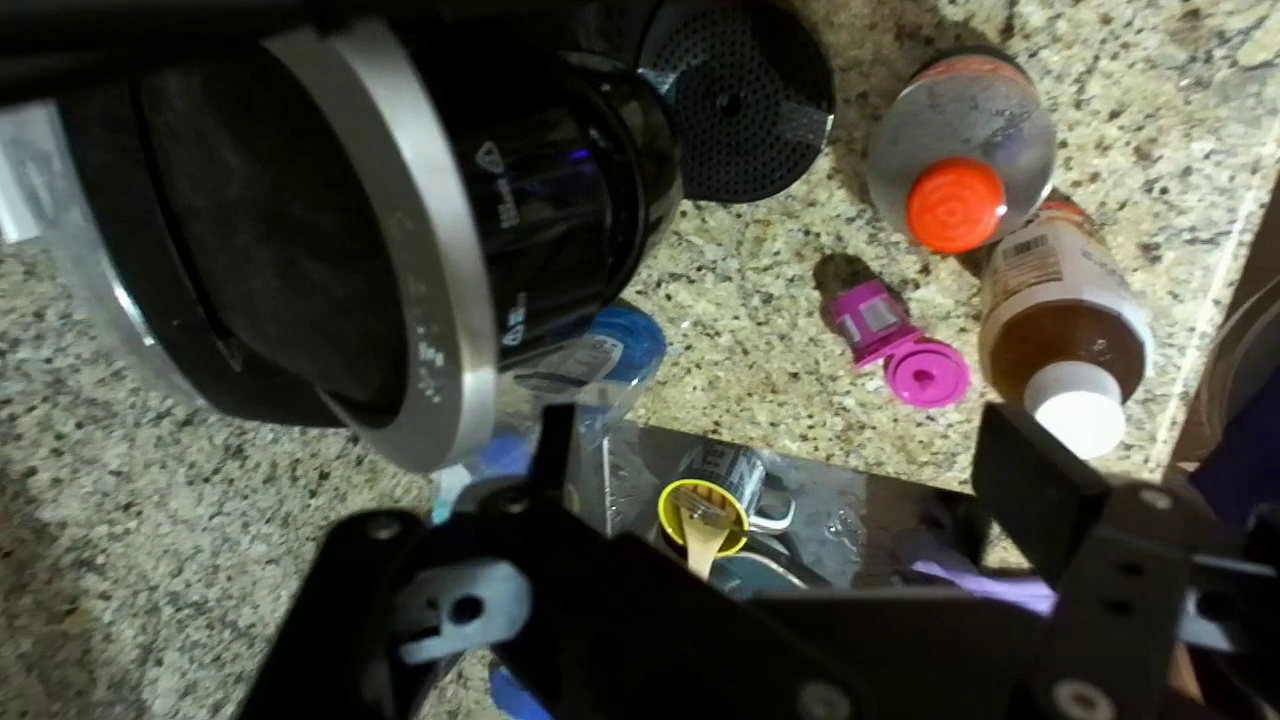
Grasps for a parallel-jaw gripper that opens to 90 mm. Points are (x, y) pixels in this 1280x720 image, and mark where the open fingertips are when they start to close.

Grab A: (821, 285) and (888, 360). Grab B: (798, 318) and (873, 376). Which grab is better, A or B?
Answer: A

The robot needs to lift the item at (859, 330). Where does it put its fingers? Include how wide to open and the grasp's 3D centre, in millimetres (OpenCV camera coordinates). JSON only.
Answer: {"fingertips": [[834, 335], [905, 295]], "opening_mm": 54, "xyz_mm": [147, -30, 480]}

